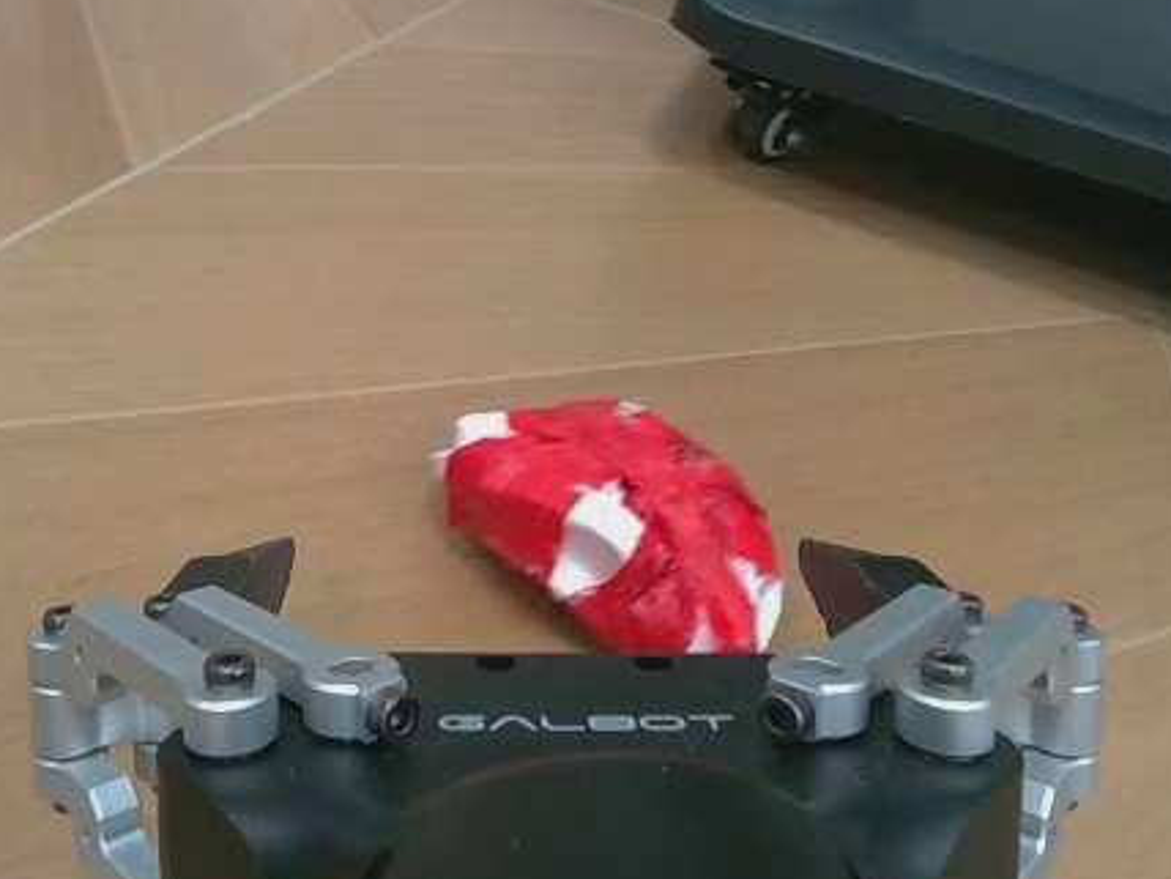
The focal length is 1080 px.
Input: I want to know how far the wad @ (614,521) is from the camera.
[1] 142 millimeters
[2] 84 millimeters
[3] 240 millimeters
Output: 3
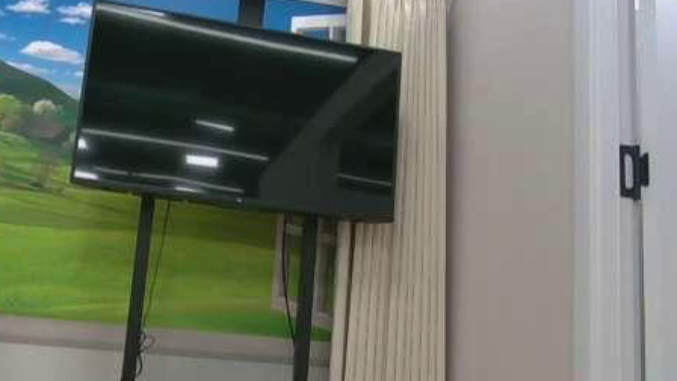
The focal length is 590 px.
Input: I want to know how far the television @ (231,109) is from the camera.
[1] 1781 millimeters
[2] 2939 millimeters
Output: 1
